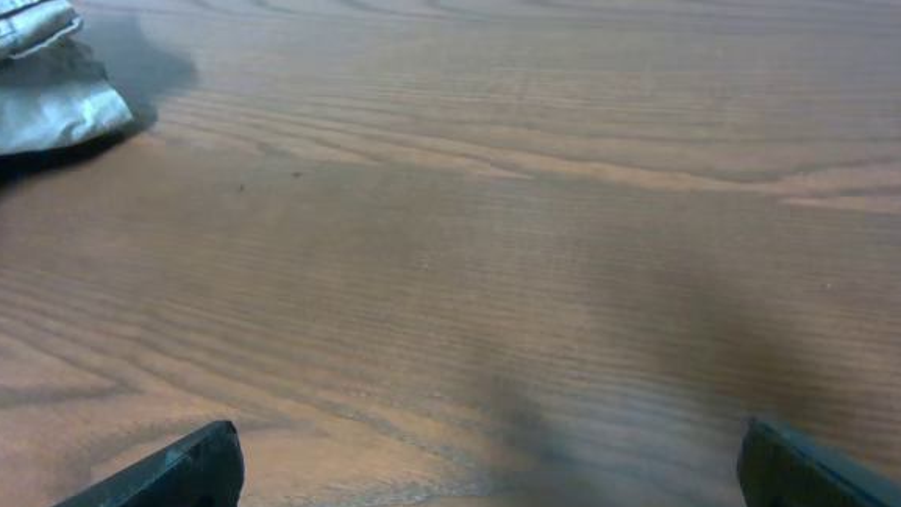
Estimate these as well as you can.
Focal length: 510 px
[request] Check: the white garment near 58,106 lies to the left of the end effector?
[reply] yep
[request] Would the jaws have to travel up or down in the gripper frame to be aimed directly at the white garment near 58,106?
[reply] up
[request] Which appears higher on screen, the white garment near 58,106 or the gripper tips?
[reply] the white garment near 58,106
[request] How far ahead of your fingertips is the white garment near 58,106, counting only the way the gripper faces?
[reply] 299 mm
